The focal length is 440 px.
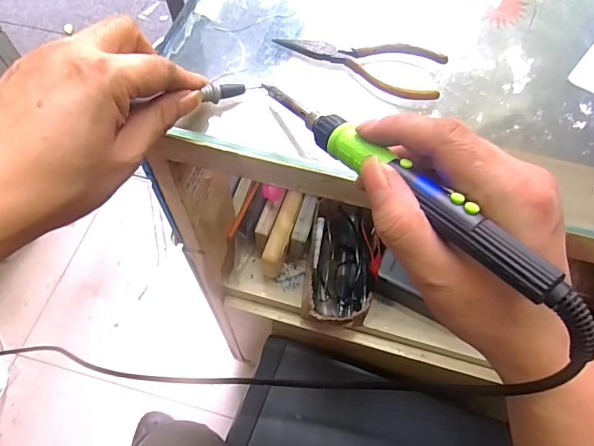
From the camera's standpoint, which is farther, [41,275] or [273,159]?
[41,275]

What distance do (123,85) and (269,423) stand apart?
536mm

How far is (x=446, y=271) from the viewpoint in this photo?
20.4cm

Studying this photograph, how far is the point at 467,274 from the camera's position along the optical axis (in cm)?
20.4

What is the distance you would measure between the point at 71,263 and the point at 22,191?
44.10 inches

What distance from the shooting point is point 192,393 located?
3.398ft

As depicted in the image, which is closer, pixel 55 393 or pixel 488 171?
pixel 488 171

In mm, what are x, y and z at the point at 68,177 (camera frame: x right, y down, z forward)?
(-111, -22, 213)

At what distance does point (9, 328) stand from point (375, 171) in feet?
4.045

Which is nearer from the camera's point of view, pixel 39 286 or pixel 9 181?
pixel 9 181

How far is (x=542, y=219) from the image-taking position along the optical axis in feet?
0.638

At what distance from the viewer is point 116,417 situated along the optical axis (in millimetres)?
1020

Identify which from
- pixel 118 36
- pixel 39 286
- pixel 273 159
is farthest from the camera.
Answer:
pixel 39 286

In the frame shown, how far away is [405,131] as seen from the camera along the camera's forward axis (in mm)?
214

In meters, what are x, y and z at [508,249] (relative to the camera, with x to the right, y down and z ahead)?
(0.088, 0.011, 0.182)

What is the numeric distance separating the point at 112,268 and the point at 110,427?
1.312 ft

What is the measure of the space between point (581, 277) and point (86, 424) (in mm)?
1044

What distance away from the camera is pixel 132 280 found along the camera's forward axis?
1.176 metres

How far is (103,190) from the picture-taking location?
233 millimetres

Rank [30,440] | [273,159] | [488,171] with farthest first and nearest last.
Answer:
[30,440] > [273,159] > [488,171]

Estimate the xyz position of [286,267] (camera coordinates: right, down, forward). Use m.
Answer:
(-0.016, 0.064, 0.635)

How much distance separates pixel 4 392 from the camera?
1.034 metres

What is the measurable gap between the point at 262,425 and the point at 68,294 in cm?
78.1
